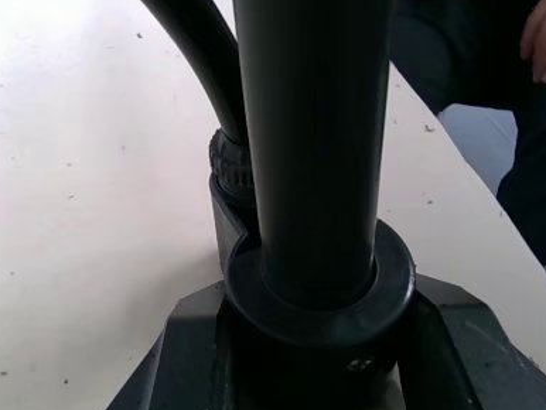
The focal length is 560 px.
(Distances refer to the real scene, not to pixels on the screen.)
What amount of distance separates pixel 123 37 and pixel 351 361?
0.429 feet

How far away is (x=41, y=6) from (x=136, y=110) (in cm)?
6.9

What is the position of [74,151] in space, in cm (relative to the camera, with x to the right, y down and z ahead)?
(-4.6, -1.2, 12.9)

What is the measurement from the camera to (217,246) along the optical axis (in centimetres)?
11.0

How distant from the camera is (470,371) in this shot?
65mm

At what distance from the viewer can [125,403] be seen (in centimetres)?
6.6

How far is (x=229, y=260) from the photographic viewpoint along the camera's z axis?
8.6cm

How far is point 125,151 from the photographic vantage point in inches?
5.13

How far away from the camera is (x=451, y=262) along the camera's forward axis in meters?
0.113

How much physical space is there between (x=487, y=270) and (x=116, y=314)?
0.240 ft

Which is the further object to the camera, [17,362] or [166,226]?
[166,226]

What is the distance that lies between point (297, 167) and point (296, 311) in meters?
0.022

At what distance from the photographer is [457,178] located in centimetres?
13.2

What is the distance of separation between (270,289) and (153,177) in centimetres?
5.6

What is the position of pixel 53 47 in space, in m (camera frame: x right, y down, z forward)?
(-0.064, -0.046, 0.163)

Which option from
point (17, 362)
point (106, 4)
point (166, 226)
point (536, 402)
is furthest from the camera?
point (106, 4)

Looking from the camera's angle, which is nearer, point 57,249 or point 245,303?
point 245,303

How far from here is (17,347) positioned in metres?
0.092

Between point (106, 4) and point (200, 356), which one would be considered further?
point (106, 4)

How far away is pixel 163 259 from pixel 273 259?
0.126ft

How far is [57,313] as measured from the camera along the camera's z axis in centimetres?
9.7

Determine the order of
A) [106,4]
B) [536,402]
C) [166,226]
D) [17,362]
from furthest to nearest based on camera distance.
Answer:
[106,4] > [166,226] > [17,362] > [536,402]

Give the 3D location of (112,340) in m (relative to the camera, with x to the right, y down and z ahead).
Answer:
(-0.027, 0.023, 0.093)
